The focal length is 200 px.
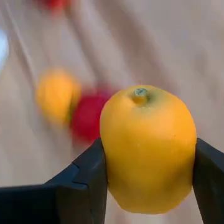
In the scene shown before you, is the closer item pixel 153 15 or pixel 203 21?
pixel 203 21

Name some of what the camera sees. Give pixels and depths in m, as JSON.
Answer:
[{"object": "yellow lemon", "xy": [147, 150], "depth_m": 0.078}]

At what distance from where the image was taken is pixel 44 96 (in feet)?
0.831

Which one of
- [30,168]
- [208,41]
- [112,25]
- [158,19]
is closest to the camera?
[208,41]

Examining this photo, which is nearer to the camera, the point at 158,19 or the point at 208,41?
the point at 208,41

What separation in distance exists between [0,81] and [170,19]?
0.286m

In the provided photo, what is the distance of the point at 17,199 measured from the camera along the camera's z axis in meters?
0.036

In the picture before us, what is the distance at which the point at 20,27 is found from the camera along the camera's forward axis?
35.2 centimetres

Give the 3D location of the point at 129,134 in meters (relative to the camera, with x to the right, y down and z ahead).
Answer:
(0.007, 0.009, 0.080)

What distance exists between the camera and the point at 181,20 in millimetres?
240

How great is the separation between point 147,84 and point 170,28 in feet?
0.247

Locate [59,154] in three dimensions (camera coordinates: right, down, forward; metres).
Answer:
(-0.070, 0.059, 0.286)

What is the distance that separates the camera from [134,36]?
10.38 inches

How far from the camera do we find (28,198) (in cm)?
3.6

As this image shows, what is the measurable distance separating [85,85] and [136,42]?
0.091m

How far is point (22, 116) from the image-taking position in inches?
12.69

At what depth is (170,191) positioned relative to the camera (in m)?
0.084

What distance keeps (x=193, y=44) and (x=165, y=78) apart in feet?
0.168
